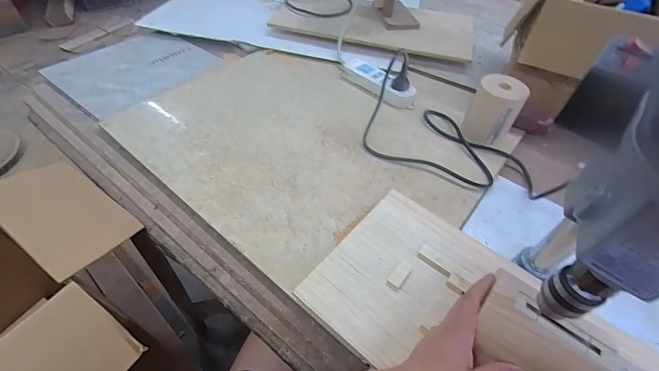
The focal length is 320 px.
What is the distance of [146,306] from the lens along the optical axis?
920 millimetres

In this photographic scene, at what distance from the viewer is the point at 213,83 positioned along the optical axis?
0.680 m

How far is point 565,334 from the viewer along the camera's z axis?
273 mm

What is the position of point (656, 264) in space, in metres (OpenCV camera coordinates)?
(0.180, 0.044, 0.178)

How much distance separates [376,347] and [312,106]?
1.520ft

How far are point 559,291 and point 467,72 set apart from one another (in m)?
0.623

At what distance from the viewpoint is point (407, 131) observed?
614mm

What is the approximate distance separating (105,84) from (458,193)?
2.382ft

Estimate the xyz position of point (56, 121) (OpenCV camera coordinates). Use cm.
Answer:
(-52.0, -12.1, 61.6)

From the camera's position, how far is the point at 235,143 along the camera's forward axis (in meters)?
0.564

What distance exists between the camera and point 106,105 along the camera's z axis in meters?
0.630

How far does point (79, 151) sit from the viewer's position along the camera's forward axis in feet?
1.868

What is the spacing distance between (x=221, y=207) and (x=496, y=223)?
41.2cm

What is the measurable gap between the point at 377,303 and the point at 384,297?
0.46 inches

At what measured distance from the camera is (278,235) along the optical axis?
0.449 m

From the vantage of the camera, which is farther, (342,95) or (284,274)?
(342,95)

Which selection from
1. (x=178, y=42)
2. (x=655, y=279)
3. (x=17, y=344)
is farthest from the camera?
(x=178, y=42)

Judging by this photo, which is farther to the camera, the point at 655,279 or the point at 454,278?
the point at 454,278

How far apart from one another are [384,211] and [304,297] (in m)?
0.161

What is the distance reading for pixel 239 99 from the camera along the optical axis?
0.641 meters

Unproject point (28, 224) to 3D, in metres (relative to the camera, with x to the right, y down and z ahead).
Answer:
(-0.513, 0.066, 0.551)

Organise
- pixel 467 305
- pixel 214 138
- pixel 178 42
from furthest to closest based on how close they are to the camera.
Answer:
pixel 178 42 > pixel 214 138 > pixel 467 305

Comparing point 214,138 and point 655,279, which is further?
point 214,138
